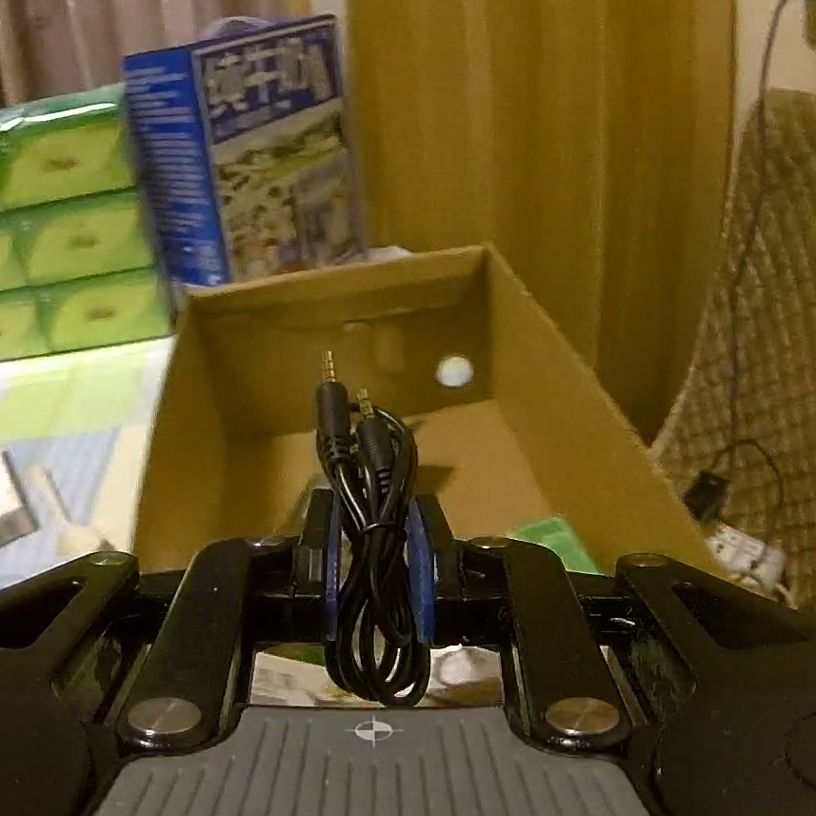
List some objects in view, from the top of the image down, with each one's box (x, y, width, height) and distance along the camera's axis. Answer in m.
1. blue milk carton box: [124, 16, 240, 270], 0.631 m
2. green tissue pack: [10, 190, 144, 95], 0.633 m
3. cardboard box: [121, 248, 594, 322], 0.499 m
4. green tissue pack: [35, 269, 136, 82], 0.674 m
5. white power strip: [707, 523, 79, 68], 0.664 m

